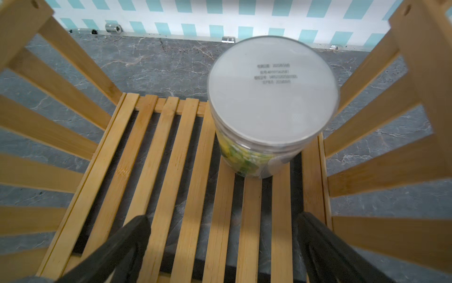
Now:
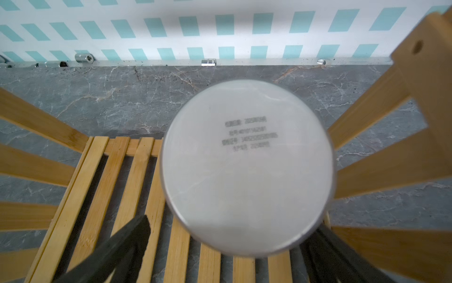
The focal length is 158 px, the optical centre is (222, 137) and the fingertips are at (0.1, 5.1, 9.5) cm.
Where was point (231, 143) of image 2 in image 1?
[261, 78]
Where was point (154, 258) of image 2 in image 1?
[177, 192]
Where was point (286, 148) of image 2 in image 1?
[303, 85]
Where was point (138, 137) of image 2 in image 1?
[164, 97]
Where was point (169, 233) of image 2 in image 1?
[190, 176]
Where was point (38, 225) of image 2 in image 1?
[83, 154]
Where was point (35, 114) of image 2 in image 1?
[88, 62]
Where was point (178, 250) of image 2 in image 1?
[198, 183]
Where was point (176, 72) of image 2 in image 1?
[199, 46]
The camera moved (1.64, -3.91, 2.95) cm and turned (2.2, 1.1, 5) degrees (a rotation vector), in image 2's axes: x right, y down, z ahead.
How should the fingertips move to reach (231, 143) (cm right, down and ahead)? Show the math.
In image 1: (261, 78)
Lens distortion: small, but non-square pixels can throw off triangulation
Depth: about 8.2 cm
Right of the camera = (x - centre x) * depth / focal length = (231 - 222) * 8.2 / 158 = 0.5 cm
Down from the camera = (y - centre y) * depth / focal length = (143 - 137) * 8.2 / 158 = 0.3 cm
From the fingertips = (right, down, depth) - fingertips = (0.5, 0.3, 8.2) - (0.1, 5.1, 9.5) = (0.4, -4.8, -1.3) cm
Would closing now pinch that exact spot? no
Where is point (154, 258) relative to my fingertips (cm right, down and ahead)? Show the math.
In image 1: (177, 192)
Lens distortion: small
Corrected for the turn = (177, 192) rotated by (-2.2, -1.1, -5) degrees = (178, 203)
Parallax in y = 203 - 258 = -55 px
Pixels from centre = 203 - 137 = 66 px
Depth = (focal length * move down - pixels from centre * move ahead) / parallax = (158 * (-3.91) - 66 * 2.95) / (-55) = (-617.78 - 194.7) / (-55) = -812.48 / (-55) = 14.8 cm
Right of the camera: about -6.4 cm
Down from the camera: about 10.6 cm
From the fingertips = (right, down, depth) - fingertips = (-6.4, 10.6, 14.8) - (0.1, 5.1, 9.5) = (-6.5, 5.5, 5.3) cm
Would closing now pinch that exact spot? no
